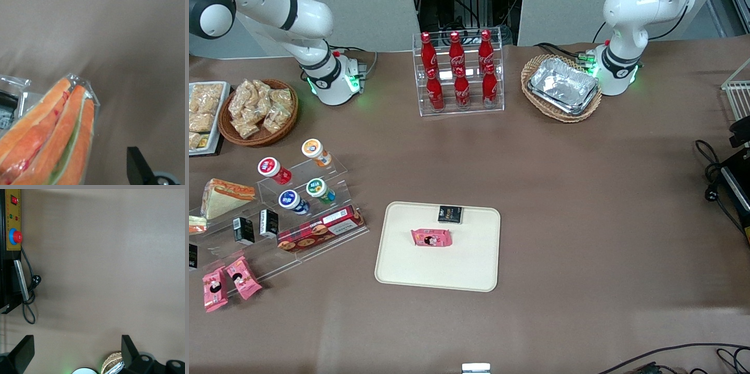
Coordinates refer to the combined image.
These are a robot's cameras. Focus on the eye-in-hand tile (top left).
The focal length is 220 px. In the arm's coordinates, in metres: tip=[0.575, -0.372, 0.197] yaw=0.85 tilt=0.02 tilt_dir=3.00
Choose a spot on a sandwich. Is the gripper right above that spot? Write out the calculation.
Sandwich: pixel (49, 148)
Spot straight below the gripper: (65, 149)
Error right in the picture: about -0.008 m
Error up in the picture: about 0.012 m
Picture right, in the arm's axes = (cos(yaw), sin(yaw)) = (cos(0.85), sin(0.85)) = (0.660, 0.751)
Picture up, in the arm's axes = (-sin(yaw), cos(yaw)) = (-0.751, 0.660)
Move = error right * picture right + error up * picture up = -0.008 * (0.660, 0.751) + 0.012 * (-0.751, 0.660) = (-0.014, 0.002) m
New position = tip + move = (0.575, -0.372) + (-0.014, 0.002) = (0.561, -0.370) m
Length of the move = sqrt((-0.014)^2 + 0.002^2) = 0.014 m
Lined up (within 0.02 m)? 0.014 < 0.02, so yes
